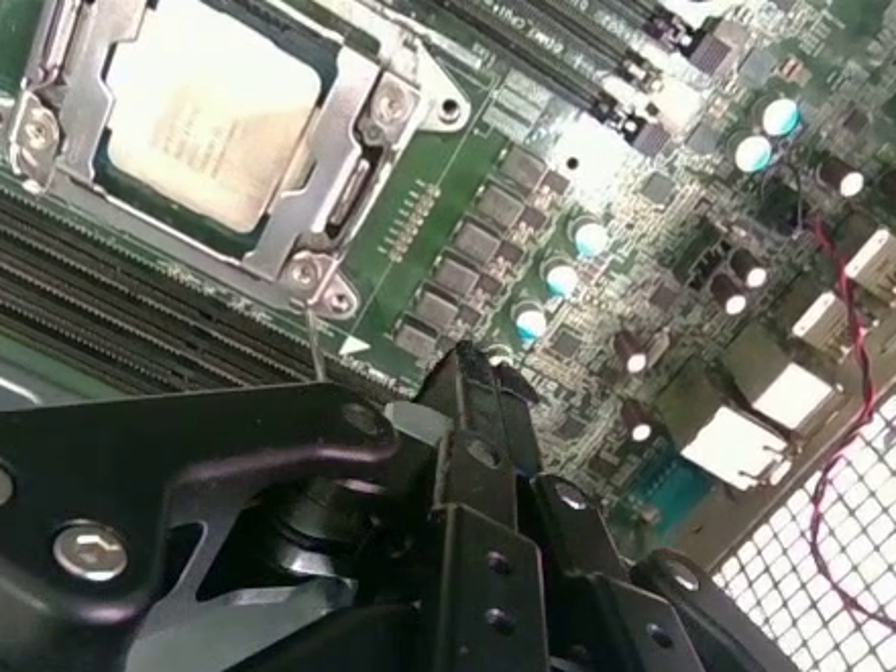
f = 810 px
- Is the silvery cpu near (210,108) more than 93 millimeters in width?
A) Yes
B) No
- B
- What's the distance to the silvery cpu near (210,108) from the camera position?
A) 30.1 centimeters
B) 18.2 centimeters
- B
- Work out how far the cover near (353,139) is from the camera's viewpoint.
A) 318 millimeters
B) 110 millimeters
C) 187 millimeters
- C
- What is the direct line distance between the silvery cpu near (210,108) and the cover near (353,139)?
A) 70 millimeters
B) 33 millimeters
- B
